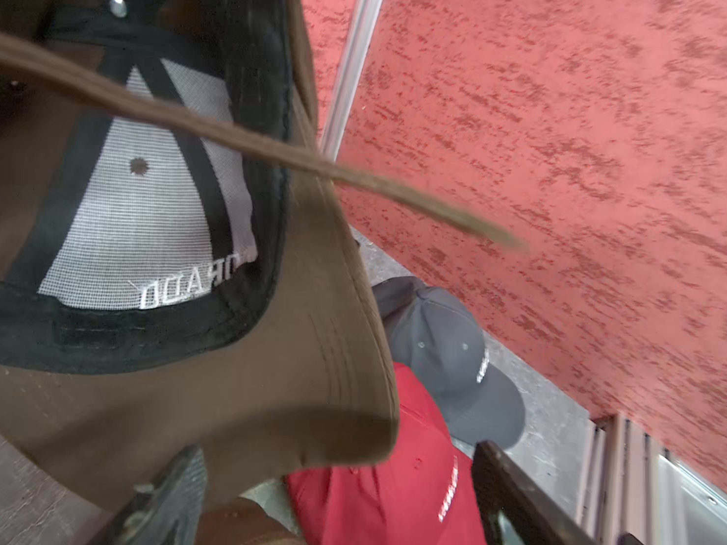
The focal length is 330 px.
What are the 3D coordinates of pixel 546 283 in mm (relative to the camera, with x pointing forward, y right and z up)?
(602, 315, -18)

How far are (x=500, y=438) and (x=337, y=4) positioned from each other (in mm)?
702

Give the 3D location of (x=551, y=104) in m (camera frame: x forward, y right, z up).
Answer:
(0.522, 0.280, 0.238)

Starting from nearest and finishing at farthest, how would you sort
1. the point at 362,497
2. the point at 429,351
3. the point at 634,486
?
1. the point at 362,497
2. the point at 429,351
3. the point at 634,486

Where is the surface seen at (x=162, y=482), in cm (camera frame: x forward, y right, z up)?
(7.5, -4.9, -4.7)

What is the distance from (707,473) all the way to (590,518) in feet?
0.89

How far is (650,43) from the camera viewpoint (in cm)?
44.8

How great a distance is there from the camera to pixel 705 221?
0.47 metres

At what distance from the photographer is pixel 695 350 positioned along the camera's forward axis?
0.51m

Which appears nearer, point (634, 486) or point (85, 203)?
point (85, 203)

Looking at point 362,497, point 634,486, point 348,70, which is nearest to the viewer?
point 362,497

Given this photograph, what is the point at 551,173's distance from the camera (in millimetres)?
550

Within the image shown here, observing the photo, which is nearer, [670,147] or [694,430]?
[670,147]

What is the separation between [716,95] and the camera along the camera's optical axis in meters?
0.43

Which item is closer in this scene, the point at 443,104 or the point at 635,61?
the point at 635,61

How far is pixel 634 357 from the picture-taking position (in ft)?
1.84

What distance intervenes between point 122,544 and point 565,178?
0.63m

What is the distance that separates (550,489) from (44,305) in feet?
1.77

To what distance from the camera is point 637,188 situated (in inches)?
19.53

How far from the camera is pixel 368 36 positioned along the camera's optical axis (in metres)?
0.64

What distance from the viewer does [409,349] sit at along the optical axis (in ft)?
1.34

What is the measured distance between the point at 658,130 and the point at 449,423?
45.3 centimetres

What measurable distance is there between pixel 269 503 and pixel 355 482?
0.337 feet
